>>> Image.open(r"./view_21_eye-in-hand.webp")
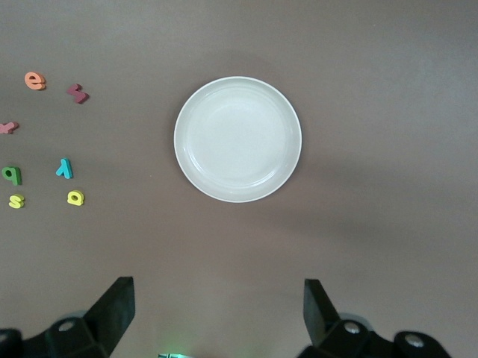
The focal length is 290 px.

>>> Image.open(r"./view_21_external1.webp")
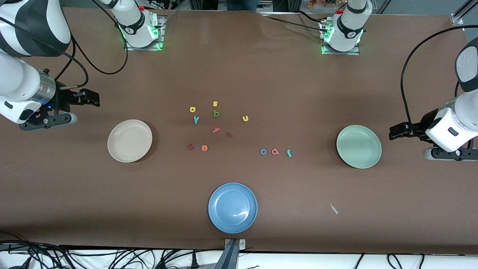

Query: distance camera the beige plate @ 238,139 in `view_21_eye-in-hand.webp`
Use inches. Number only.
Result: 18.4
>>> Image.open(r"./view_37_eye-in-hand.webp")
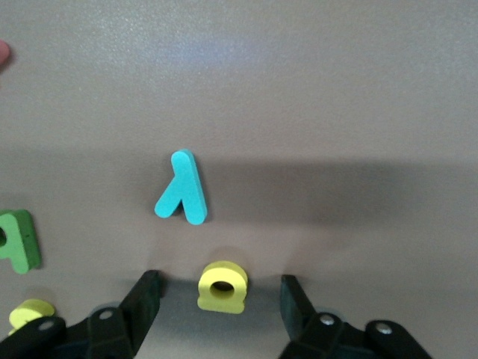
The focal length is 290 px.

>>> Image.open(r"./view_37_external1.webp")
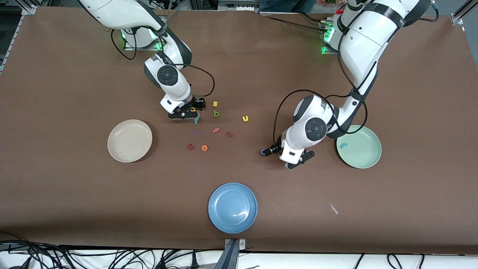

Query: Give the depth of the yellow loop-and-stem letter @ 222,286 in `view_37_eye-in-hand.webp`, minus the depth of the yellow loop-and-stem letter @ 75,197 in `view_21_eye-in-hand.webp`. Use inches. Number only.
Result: -14.2
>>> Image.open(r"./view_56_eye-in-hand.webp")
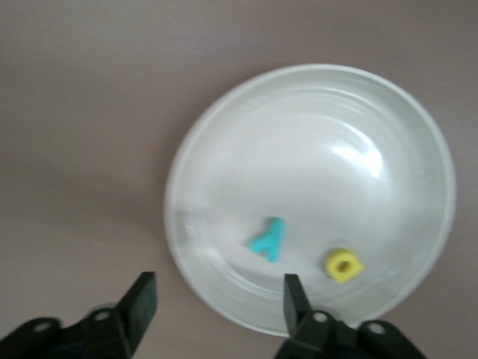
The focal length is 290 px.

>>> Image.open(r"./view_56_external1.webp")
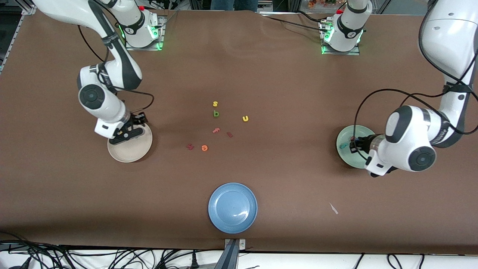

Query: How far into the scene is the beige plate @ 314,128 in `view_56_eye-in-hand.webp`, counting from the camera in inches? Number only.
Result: 8.0
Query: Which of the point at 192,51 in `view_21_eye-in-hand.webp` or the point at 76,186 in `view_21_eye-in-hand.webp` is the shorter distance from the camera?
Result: point at 192,51 in `view_21_eye-in-hand.webp`
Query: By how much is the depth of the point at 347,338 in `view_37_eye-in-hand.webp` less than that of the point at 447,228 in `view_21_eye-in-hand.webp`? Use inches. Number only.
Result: 16.1
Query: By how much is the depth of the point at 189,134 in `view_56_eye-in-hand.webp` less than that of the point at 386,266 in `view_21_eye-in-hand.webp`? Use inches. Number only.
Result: 13.1
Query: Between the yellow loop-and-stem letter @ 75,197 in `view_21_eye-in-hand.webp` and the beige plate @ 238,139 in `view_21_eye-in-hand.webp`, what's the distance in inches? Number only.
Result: 12.2
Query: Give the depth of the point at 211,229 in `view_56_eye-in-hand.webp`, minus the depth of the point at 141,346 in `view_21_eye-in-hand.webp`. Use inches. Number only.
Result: -15.9
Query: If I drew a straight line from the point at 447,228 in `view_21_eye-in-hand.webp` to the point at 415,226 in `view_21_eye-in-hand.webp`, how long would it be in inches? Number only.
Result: 2.3
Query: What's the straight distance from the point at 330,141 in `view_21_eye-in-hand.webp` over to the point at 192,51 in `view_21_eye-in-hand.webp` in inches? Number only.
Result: 10.1
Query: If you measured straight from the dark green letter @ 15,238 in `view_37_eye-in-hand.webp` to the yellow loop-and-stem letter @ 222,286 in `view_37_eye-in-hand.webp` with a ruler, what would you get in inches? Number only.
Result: 4.1
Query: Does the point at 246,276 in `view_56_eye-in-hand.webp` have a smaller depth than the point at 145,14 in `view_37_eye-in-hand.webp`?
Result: no
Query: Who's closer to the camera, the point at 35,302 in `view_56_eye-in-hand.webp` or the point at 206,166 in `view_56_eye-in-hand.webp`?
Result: point at 206,166 in `view_56_eye-in-hand.webp`
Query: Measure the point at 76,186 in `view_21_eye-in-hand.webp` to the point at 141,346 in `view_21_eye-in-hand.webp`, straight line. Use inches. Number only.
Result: 14.8
